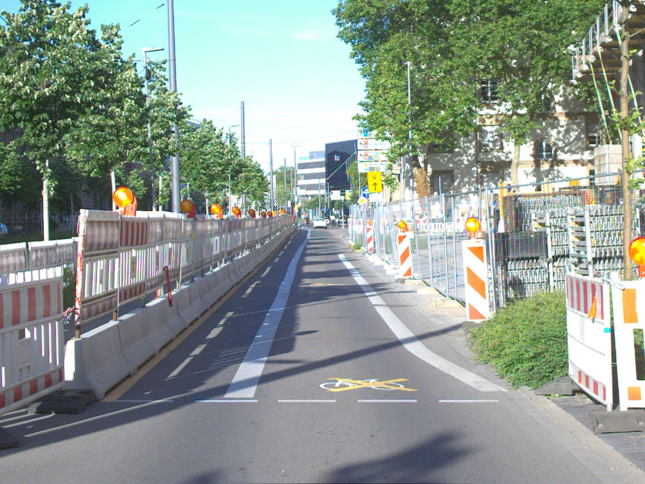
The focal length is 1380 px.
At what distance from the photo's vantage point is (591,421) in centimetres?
1047

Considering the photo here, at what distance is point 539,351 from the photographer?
12974 millimetres

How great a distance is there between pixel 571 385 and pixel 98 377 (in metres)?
4.03

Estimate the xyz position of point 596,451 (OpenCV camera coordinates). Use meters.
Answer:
(1.84, 1.40, 9.24)

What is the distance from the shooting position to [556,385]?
482 inches

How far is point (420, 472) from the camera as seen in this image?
27.8 ft

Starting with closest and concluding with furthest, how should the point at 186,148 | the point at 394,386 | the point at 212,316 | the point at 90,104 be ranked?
the point at 394,386
the point at 212,316
the point at 90,104
the point at 186,148

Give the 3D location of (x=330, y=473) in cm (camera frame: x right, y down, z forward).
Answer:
(5, 141, 848)

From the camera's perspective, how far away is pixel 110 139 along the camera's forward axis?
35531 millimetres

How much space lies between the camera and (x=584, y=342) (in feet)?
37.2

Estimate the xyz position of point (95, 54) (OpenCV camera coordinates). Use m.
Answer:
(-4.21, -3.45, 25.73)

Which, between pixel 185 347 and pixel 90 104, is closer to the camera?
pixel 185 347

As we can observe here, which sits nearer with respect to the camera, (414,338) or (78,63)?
(414,338)

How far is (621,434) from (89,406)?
412cm

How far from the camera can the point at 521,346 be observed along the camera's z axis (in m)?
13.8

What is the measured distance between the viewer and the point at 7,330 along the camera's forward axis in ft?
31.6

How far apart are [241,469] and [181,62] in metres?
38.5

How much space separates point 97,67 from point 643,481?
18982mm

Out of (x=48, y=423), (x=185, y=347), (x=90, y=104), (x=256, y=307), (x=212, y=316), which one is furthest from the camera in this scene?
(x=90, y=104)

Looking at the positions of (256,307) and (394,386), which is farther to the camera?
(256,307)

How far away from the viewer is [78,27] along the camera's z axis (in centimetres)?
2567

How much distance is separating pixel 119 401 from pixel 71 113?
15.1m

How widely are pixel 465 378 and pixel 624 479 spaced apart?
5154 millimetres
